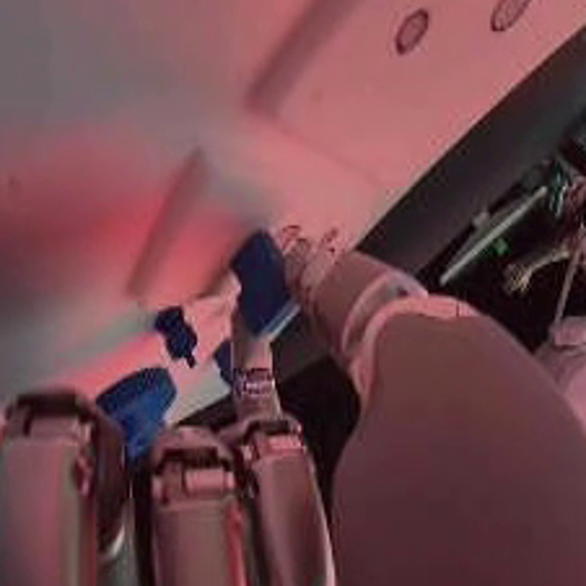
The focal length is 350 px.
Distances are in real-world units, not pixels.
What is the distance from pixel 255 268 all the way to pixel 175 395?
0.09 meters

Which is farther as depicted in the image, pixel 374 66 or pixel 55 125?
pixel 374 66

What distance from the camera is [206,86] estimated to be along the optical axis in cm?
7.6

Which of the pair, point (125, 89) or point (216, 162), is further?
point (216, 162)

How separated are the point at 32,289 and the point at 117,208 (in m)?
0.03

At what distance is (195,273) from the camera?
0.411ft

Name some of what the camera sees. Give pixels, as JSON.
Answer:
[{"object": "board", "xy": [115, 32]}]

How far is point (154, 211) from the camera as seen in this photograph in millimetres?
96

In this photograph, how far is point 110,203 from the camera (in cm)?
8.2

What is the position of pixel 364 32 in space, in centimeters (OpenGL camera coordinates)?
(1.7, 5.6, -8.4)

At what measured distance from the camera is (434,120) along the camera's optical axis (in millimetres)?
153

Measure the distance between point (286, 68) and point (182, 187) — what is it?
3.7cm

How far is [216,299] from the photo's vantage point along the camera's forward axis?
0.556 feet

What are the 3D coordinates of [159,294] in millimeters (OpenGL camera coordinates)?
(-46, 1, -117)

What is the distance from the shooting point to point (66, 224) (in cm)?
7.5

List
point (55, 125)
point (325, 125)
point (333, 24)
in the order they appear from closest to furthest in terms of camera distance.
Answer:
point (55, 125) < point (333, 24) < point (325, 125)

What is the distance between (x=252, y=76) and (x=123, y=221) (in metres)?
0.04

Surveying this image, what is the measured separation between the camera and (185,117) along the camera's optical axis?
7.9 cm
